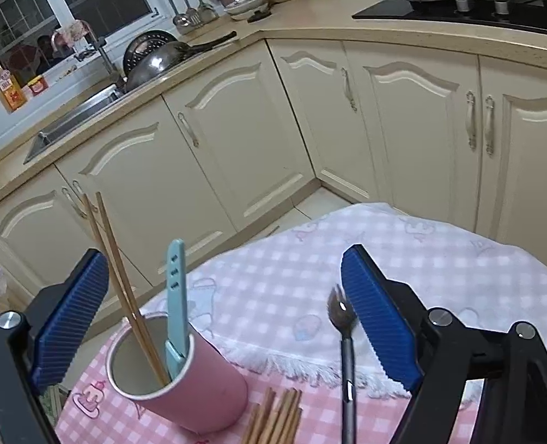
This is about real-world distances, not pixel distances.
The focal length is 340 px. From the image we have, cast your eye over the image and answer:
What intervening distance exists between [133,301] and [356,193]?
115.3cm

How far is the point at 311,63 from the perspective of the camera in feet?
3.212

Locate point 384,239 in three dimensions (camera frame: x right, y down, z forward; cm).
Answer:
(12.7, 2.3, 37.0)

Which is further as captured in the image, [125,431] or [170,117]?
[170,117]

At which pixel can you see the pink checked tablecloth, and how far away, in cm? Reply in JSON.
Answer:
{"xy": [309, 419], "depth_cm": 26.1}

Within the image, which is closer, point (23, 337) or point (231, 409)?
point (23, 337)

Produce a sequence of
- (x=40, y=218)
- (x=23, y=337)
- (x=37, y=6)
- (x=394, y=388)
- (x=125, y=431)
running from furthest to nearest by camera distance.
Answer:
(x=37, y=6)
(x=40, y=218)
(x=125, y=431)
(x=394, y=388)
(x=23, y=337)

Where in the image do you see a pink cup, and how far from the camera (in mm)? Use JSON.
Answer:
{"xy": [201, 391], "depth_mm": 232}

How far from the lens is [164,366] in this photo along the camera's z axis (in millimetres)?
263

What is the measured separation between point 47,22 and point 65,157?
855 millimetres

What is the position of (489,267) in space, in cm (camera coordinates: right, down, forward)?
(22.0, 5.7, 29.0)

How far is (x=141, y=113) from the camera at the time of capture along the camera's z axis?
99.4 centimetres

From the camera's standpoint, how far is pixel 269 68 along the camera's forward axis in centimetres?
115.5

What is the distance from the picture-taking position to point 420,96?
0.710 meters

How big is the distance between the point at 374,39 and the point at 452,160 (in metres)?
0.351

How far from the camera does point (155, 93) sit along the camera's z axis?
3.229 feet

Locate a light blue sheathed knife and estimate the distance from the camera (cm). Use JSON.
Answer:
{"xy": [177, 304], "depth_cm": 23.5}

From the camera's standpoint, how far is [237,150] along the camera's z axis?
4.101 ft

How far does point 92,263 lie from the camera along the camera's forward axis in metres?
0.099

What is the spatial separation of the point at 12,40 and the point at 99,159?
92.1 centimetres

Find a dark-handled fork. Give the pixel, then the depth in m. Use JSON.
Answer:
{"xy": [346, 364], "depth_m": 0.282}
